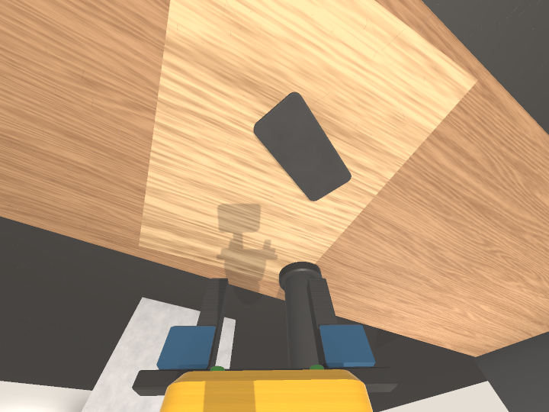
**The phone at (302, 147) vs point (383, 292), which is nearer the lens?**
phone at (302, 147)

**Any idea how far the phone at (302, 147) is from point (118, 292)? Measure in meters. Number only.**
1.879

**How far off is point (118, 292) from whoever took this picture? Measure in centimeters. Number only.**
152.8

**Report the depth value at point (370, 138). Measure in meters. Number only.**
0.272

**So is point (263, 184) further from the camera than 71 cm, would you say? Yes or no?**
No

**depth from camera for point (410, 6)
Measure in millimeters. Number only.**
199

